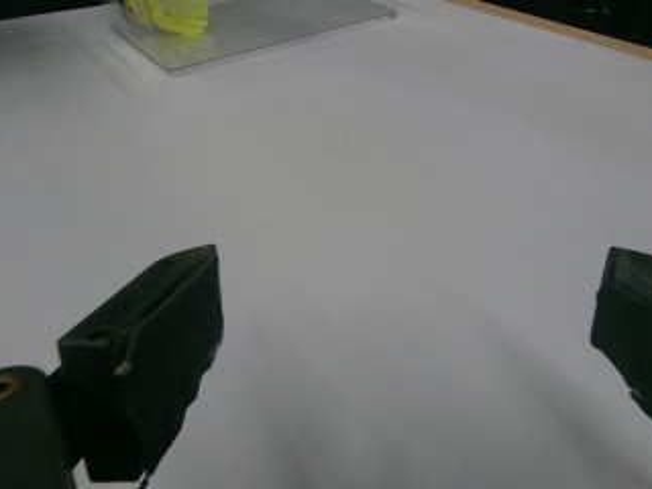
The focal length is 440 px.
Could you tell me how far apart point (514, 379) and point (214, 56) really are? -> about 35.8 cm
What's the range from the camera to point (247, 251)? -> about 21.5 cm
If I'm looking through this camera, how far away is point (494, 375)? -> about 15.9 cm
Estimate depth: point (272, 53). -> about 39.4 cm
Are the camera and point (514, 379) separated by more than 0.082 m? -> yep
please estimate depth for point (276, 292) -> about 19.5 cm
